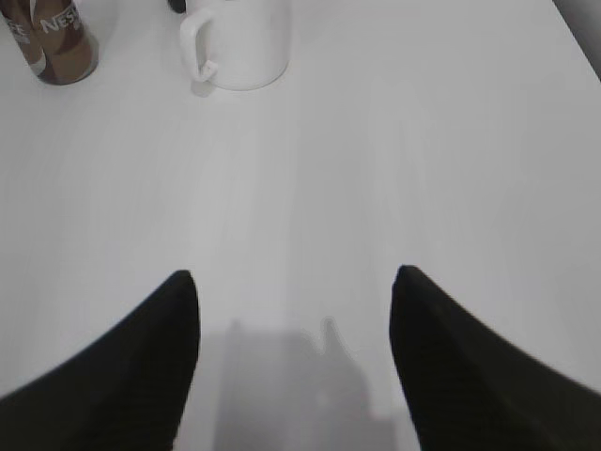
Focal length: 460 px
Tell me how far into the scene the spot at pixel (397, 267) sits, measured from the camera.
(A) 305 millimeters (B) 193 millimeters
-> A
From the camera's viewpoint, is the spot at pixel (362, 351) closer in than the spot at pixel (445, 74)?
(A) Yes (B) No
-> A
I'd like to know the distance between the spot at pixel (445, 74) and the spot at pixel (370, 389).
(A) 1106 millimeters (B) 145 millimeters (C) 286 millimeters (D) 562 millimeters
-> C
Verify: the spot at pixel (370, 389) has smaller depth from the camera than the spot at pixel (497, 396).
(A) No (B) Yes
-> A
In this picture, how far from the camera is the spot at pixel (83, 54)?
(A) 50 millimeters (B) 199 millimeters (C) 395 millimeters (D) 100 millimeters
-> C
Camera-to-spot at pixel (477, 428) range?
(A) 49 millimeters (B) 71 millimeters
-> B
